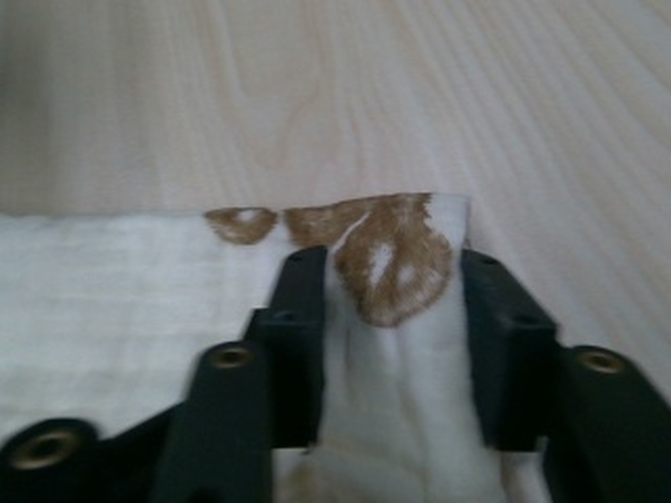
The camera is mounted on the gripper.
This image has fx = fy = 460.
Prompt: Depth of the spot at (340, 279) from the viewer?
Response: 94 millimetres

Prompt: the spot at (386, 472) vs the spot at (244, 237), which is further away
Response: the spot at (244, 237)

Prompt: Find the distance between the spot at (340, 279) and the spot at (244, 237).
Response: 24 millimetres

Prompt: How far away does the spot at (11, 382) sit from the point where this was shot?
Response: 91 millimetres

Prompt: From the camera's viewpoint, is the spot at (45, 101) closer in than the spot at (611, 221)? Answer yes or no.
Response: no

